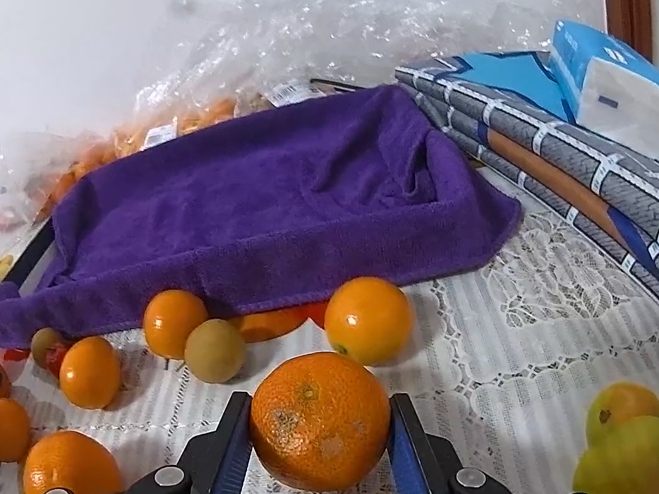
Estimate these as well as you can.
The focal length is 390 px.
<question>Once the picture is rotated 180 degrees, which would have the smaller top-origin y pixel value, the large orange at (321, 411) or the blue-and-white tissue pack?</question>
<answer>the large orange</answer>
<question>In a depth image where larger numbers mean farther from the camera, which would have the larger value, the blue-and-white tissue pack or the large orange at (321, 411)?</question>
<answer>the blue-and-white tissue pack</answer>
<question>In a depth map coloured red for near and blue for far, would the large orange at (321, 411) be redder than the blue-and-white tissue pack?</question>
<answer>yes</answer>
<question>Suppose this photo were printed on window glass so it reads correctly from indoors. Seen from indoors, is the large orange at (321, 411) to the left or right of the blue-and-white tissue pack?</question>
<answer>left</answer>
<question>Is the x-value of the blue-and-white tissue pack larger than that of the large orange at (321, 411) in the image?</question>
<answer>yes</answer>
